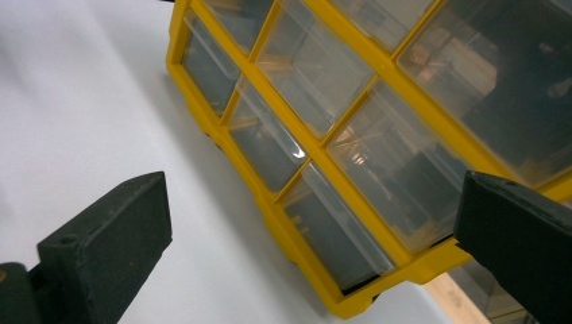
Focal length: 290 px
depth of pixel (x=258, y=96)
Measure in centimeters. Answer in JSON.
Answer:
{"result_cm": 30.2}
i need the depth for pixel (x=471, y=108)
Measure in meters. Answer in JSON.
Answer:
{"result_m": 0.180}
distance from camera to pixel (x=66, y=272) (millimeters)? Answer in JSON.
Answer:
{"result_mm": 56}
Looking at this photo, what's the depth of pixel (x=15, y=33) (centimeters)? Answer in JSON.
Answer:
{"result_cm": 34.2}
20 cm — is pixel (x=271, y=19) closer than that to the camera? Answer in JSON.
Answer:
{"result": false}
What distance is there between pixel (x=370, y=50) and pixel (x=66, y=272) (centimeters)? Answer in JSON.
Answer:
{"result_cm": 21.4}
